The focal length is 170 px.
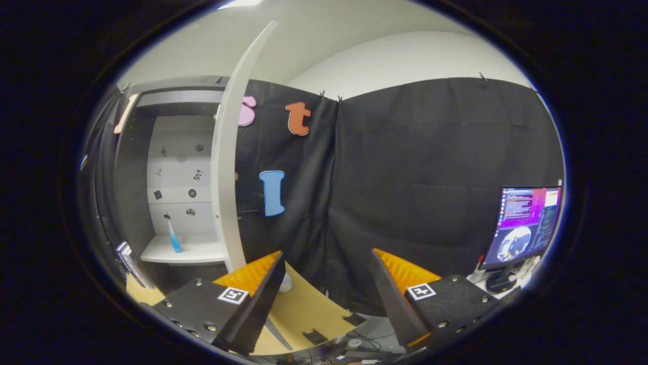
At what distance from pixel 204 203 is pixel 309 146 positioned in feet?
2.873

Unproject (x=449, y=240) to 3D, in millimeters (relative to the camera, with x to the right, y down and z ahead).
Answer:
(629, 302, 655)

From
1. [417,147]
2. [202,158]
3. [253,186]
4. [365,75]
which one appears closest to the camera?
[202,158]

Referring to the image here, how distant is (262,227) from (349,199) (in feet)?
2.132

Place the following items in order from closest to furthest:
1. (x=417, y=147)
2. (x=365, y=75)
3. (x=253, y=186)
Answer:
(x=417, y=147)
(x=253, y=186)
(x=365, y=75)

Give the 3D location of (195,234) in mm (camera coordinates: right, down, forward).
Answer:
(-599, 234, 548)

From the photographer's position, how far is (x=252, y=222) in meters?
1.010

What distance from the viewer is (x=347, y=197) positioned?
1193mm

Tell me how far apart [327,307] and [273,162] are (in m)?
1.009

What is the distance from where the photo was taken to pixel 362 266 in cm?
103.0

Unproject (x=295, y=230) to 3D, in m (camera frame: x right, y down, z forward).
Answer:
(-0.246, 0.360, 1.202)

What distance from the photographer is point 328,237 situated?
1.336 meters

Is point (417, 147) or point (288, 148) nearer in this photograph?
point (417, 147)

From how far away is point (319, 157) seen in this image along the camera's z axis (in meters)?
1.255

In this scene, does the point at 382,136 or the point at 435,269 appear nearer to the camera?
the point at 435,269

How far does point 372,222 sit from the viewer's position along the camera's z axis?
102.2cm

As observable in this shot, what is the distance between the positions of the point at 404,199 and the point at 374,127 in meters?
0.598

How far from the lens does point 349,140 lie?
1.220 metres

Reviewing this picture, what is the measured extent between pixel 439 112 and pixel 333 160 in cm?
91.1

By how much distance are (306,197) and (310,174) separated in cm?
20.5

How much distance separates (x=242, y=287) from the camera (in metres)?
0.079

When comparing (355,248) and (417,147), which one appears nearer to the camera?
(417,147)

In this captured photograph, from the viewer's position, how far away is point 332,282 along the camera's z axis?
1.241 metres
